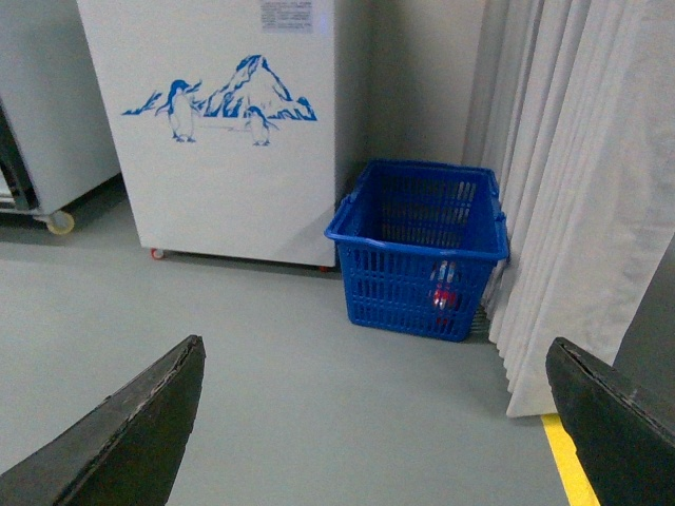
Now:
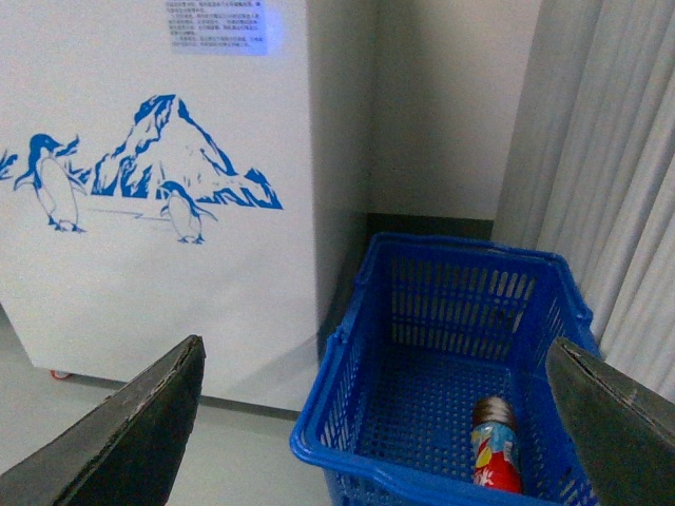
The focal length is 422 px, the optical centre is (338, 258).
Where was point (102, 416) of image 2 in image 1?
on the gripper
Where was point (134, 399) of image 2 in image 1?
on the gripper
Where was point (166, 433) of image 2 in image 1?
on the gripper
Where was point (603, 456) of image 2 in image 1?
on the gripper
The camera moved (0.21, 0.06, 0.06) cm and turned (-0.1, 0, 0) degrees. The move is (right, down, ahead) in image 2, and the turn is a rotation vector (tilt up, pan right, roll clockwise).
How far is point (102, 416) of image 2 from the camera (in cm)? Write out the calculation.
Same point in image 1: it moves with the camera, so can't triangulate
Depth by eye ≈ 7.1 cm
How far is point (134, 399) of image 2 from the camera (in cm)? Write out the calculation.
Same point in image 1: it moves with the camera, so can't triangulate
Depth by eye ≈ 7.5 cm
